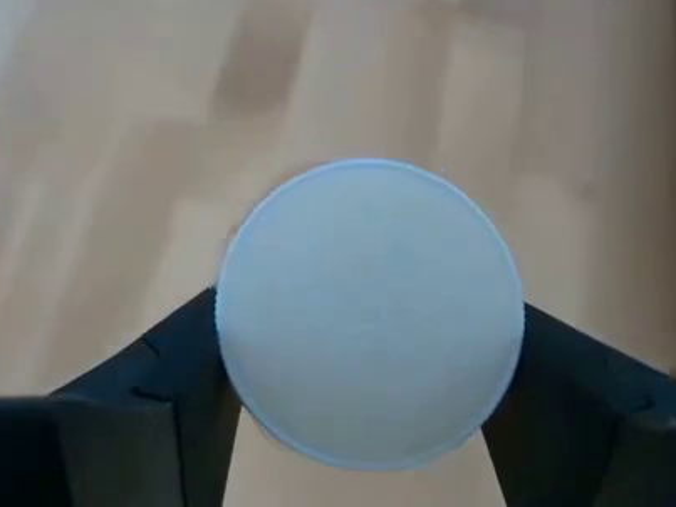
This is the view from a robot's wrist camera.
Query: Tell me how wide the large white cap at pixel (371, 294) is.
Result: 4.5 centimeters
